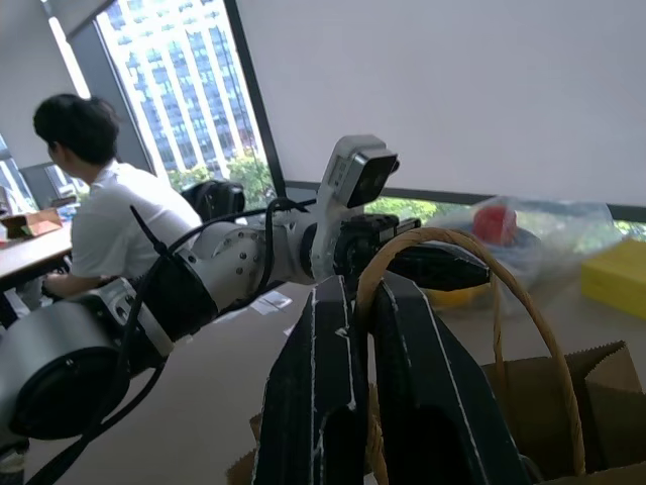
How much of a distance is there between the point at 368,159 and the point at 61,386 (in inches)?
9.26

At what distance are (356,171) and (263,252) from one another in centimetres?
10.7

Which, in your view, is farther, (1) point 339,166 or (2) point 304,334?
(1) point 339,166

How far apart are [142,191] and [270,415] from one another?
1097mm

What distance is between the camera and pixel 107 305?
276 millimetres

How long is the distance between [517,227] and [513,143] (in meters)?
0.262

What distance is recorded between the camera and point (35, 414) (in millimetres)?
228

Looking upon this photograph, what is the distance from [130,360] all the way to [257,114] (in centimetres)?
109.3

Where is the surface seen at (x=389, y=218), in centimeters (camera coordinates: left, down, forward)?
(-5.3, -1.8, 29.9)

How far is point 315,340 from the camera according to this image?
68 millimetres

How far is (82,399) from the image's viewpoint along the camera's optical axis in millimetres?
241

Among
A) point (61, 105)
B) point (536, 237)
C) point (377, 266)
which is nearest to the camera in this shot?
point (377, 266)

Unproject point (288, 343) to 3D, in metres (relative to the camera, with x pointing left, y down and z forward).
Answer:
(0.005, 0.018, 0.070)

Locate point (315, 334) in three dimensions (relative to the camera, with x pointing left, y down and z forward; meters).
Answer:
(0.000, 0.016, 0.070)

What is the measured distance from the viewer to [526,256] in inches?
20.31

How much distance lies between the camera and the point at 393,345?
2.80 inches

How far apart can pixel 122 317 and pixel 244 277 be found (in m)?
0.093

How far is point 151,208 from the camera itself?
3.386 ft

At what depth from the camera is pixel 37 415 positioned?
0.229 meters

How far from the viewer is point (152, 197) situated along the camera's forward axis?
105.1 centimetres

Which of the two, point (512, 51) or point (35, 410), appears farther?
point (512, 51)

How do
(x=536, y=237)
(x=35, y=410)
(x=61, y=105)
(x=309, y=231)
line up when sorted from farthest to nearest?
1. (x=61, y=105)
2. (x=536, y=237)
3. (x=309, y=231)
4. (x=35, y=410)

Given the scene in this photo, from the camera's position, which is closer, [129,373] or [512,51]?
[129,373]
